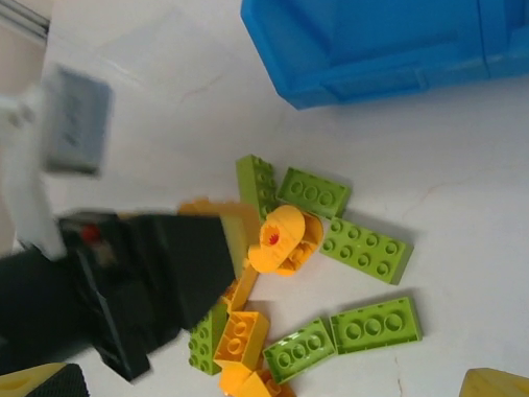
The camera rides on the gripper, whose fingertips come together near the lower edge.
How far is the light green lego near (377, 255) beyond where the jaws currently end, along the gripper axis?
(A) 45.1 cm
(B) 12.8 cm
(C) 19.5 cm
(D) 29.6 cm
(C)
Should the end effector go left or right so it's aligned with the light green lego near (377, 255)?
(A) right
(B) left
(A)
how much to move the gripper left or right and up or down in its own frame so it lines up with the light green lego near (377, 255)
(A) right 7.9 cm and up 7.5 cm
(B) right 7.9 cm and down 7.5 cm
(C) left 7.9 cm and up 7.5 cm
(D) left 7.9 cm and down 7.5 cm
(B)
